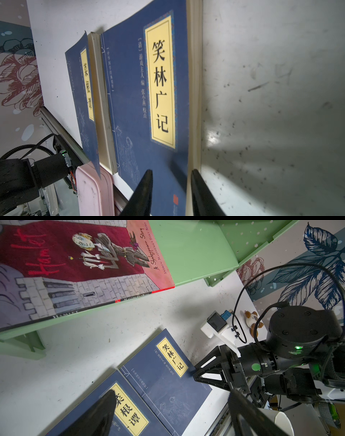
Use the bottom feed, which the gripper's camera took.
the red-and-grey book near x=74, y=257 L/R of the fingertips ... Left
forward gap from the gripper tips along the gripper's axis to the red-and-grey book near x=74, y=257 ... 0.095 meters
